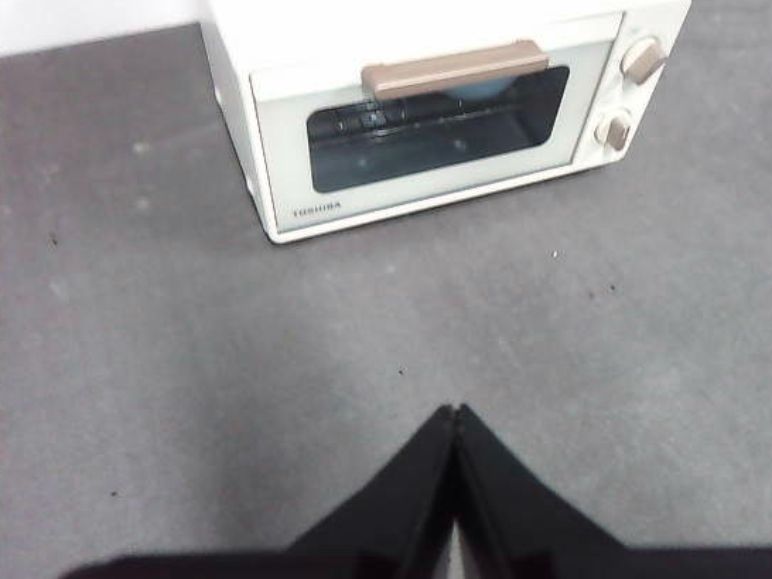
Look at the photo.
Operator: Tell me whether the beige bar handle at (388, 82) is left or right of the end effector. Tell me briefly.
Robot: My answer: left.
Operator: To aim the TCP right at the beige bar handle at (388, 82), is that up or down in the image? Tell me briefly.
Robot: Up, as the camera sees it.
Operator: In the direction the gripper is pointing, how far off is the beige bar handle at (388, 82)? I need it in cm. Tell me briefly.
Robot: The beige bar handle at (388, 82): 34 cm.
